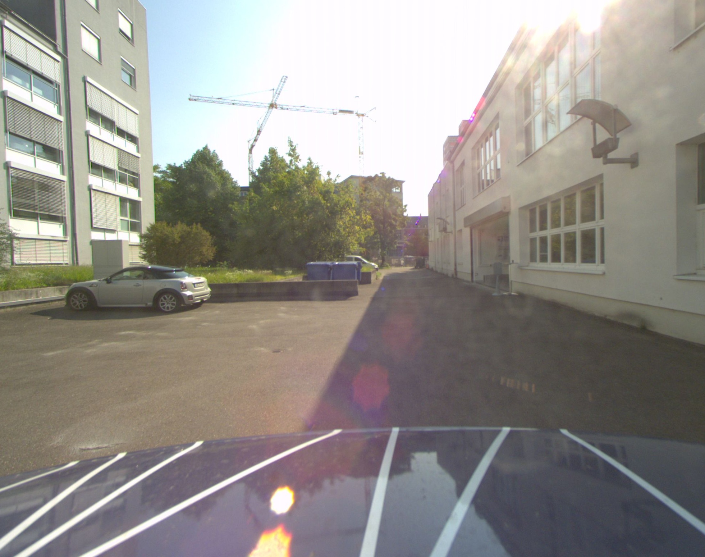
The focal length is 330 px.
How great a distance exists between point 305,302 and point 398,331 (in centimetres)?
533

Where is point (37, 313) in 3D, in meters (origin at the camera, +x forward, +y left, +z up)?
(10.96, 8.98, -0.98)

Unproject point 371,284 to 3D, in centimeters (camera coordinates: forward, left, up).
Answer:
(1929, -127, -35)

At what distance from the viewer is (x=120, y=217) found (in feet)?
76.1

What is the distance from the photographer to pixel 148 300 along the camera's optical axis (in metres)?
10.4

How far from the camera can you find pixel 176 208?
33609 mm

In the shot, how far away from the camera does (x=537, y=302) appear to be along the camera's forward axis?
381 inches

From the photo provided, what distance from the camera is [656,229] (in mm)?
4877

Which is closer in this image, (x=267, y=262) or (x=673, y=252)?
(x=673, y=252)

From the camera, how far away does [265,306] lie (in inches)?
465

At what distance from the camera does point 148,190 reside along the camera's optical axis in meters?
26.0

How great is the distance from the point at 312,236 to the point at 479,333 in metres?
15.5

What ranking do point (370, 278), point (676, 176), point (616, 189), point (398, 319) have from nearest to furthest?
point (676, 176) < point (616, 189) < point (398, 319) < point (370, 278)

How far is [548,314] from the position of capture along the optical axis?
7837 millimetres

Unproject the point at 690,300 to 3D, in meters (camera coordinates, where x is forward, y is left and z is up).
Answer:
(4.32, -5.16, -0.35)

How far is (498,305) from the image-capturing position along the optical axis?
383 inches

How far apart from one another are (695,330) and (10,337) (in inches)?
522

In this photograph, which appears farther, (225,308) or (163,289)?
(225,308)

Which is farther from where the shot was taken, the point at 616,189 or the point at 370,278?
the point at 370,278

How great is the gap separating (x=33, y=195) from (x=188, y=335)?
15.6 m

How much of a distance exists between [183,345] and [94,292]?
207 inches

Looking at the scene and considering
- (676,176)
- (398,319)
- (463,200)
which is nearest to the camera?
(676,176)

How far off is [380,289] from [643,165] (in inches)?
491
